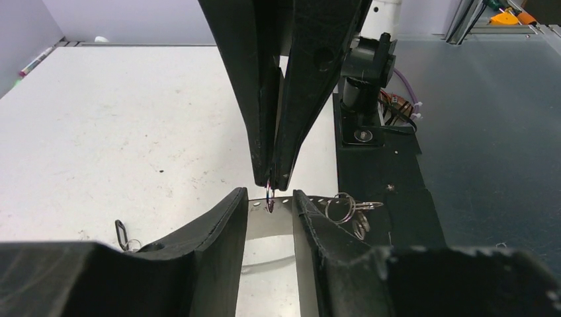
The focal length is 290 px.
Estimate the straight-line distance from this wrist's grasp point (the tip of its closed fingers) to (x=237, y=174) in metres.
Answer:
0.309

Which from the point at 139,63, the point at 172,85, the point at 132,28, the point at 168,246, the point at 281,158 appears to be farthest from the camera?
the point at 132,28

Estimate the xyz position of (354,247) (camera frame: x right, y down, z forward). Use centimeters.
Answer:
(2.0, 2.2, 7.4)

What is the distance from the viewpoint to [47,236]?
399mm

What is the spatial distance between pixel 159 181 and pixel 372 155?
0.342 m

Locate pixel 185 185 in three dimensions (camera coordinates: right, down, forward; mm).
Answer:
(-144, 36, 443)

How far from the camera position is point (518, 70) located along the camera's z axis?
600 mm

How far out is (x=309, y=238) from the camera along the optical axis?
0.084 metres

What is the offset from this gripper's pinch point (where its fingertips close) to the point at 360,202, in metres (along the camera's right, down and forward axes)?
(0.121, 0.041, 0.259)

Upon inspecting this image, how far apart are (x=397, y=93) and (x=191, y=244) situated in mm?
579

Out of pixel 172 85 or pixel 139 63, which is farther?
pixel 139 63

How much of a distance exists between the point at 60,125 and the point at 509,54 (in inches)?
37.98

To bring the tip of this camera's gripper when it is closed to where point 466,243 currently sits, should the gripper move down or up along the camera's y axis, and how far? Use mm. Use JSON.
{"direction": "down", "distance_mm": 88}

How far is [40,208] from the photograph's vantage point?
1.394 ft

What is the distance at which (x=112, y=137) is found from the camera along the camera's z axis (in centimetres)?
51.8

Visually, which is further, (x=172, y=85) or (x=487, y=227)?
(x=172, y=85)

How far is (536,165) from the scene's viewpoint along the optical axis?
0.441 meters

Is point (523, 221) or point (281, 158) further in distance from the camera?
point (523, 221)

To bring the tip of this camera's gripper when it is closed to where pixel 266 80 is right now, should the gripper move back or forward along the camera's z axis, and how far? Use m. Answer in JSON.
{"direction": "back", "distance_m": 0.027}

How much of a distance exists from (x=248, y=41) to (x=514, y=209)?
45.9 centimetres

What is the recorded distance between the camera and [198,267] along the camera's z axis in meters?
0.062

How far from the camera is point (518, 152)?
459mm

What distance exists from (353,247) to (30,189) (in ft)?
1.834

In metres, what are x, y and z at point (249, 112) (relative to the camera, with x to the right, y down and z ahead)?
(-0.013, -0.022, 0.129)

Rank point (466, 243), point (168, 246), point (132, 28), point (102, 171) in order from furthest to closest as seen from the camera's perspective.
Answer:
point (132, 28) > point (102, 171) > point (466, 243) > point (168, 246)

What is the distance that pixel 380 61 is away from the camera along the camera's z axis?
41.3cm

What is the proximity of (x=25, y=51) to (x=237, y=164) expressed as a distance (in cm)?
66.8
